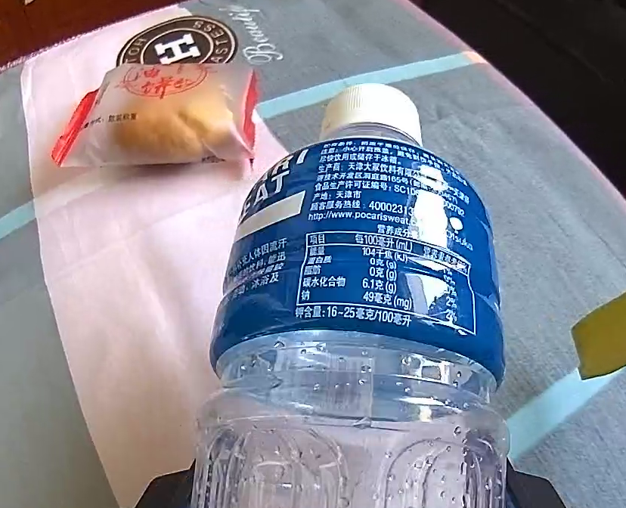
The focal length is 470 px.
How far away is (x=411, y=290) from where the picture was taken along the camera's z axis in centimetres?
8.0

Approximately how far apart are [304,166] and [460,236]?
3.5 centimetres

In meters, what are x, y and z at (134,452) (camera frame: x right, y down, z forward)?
(-0.067, 0.071, 0.152)

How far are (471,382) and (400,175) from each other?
1.69 inches

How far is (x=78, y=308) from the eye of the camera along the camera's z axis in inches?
7.21

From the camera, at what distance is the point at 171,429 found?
6.19 inches

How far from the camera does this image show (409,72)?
11.02 inches

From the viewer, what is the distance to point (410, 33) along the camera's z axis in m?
0.309

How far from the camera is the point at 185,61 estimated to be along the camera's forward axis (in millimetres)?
287

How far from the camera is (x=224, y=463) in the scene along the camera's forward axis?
77 millimetres

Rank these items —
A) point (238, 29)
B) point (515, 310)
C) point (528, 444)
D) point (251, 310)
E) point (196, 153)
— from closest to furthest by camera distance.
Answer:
point (251, 310) → point (528, 444) → point (515, 310) → point (196, 153) → point (238, 29)

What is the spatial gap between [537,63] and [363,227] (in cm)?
79.9

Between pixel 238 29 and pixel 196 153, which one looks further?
pixel 238 29

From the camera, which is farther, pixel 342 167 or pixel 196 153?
pixel 196 153

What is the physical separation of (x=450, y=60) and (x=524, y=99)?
0.056 m

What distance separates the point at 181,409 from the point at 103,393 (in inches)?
1.32

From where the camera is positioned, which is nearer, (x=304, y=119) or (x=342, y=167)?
(x=342, y=167)

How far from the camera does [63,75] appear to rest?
0.895 feet

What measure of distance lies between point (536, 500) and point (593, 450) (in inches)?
4.33

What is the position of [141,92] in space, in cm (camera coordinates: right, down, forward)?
(-8.4, -8.1, 20.9)

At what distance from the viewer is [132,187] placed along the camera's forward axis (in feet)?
0.722

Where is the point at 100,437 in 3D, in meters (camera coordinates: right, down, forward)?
(-0.082, 0.066, 0.154)

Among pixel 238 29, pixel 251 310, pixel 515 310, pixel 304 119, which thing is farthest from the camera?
pixel 238 29
